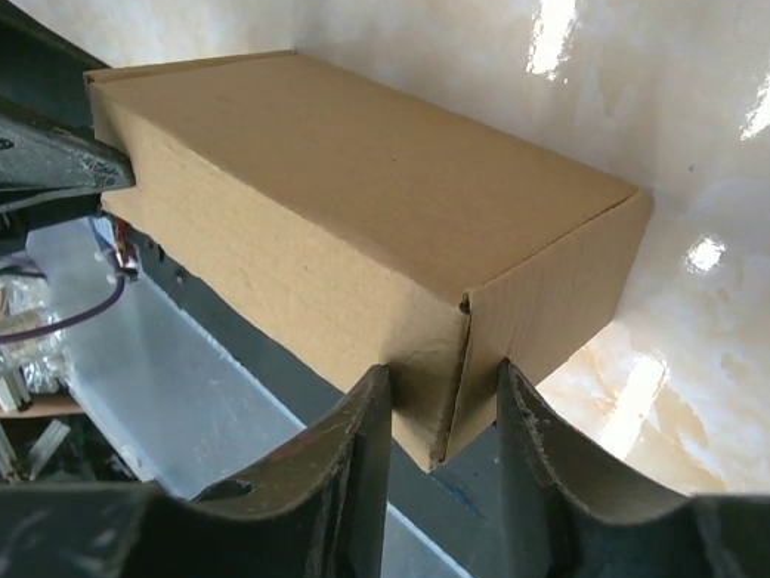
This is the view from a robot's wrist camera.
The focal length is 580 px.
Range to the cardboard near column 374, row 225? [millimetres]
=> 143 millimetres
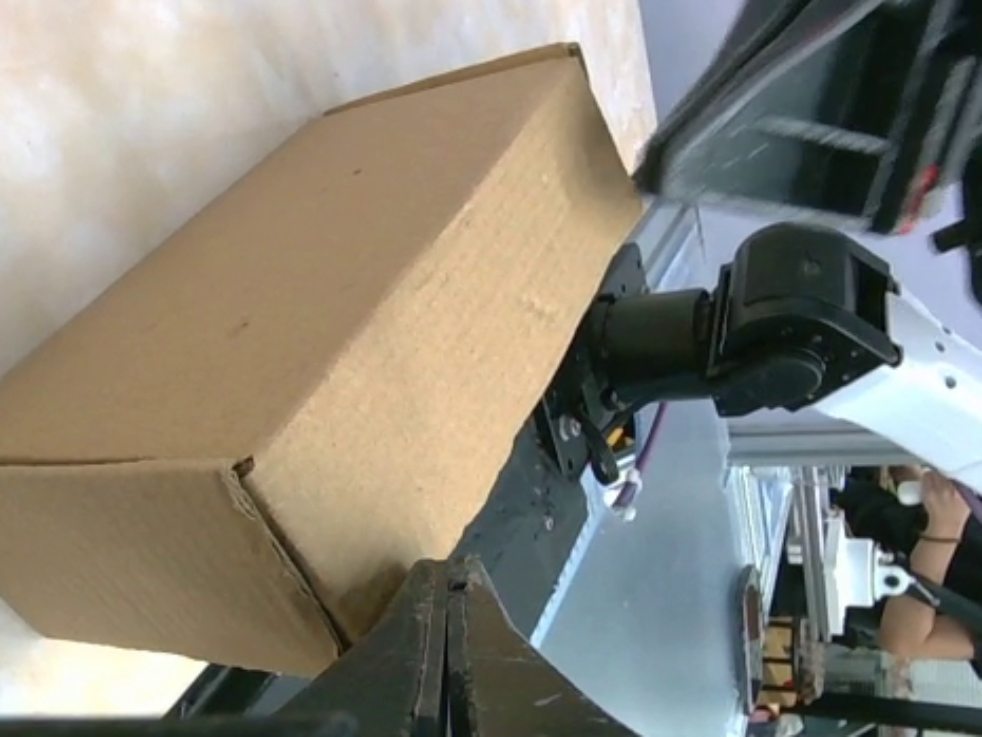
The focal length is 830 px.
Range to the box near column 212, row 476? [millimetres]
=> 114 millimetres
